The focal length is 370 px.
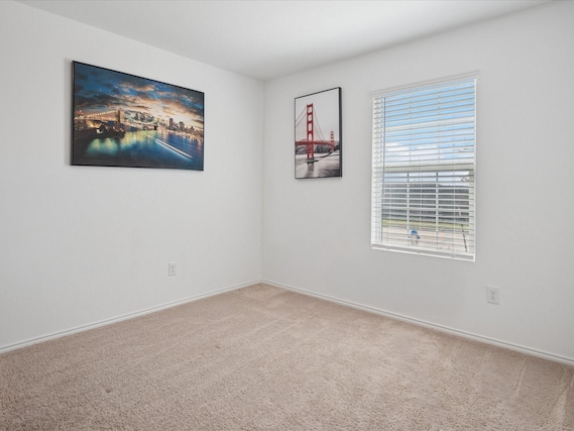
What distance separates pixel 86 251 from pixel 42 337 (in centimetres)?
66

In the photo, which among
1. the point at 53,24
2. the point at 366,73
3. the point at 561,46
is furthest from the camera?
the point at 366,73

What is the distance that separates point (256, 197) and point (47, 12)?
2.41m

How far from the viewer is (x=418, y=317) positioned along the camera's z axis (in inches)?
119

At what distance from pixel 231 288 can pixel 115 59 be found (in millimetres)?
2396

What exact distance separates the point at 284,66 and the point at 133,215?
2.03 metres

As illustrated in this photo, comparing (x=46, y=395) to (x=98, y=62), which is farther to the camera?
(x=98, y=62)

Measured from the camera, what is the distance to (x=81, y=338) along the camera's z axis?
278 cm

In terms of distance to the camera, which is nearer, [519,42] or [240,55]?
[519,42]

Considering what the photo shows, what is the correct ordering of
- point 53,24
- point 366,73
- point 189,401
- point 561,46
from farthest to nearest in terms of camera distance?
point 366,73 > point 53,24 > point 561,46 > point 189,401

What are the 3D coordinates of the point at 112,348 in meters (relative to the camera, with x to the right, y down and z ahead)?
(-1.19, 0.91, 2.59)

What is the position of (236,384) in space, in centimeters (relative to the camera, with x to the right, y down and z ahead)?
(-28, 95, 212)

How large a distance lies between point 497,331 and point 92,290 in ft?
10.1

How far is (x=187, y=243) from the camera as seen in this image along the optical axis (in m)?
3.63

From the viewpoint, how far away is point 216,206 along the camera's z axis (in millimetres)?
3870

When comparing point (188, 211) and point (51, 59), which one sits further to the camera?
point (188, 211)

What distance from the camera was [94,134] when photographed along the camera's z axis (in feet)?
9.66

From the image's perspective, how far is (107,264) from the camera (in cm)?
308

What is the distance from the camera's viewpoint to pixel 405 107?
310 centimetres

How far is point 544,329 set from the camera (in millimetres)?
2409

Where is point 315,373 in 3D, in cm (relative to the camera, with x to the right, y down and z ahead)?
(17, 95, 222)

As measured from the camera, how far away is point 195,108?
3.60m

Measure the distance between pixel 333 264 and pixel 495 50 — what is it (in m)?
2.20
